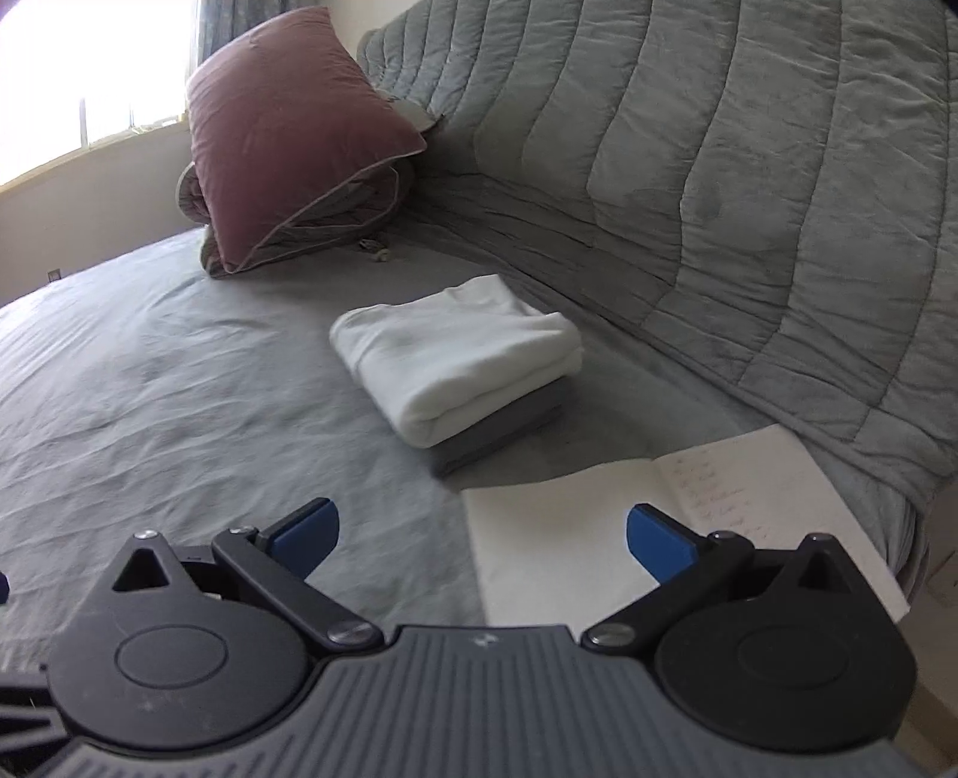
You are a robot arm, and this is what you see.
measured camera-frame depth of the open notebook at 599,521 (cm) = 30.2
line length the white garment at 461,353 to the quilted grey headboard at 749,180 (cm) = 33.8
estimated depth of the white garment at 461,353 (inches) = 13.9
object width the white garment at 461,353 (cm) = 16.7
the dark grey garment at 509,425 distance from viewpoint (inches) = 14.6
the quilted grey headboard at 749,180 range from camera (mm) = 350
